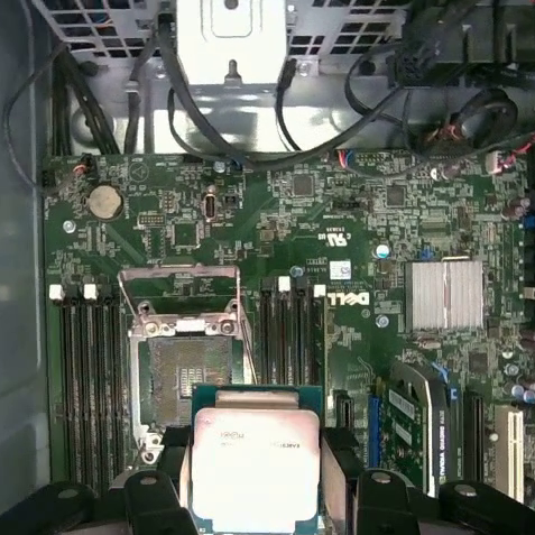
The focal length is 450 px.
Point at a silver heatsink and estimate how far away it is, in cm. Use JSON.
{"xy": [446, 294], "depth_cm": 27.0}
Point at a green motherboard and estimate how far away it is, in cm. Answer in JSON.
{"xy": [331, 263], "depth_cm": 28.0}
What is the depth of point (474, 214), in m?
0.280
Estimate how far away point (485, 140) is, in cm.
27.9
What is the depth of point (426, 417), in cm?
21.3
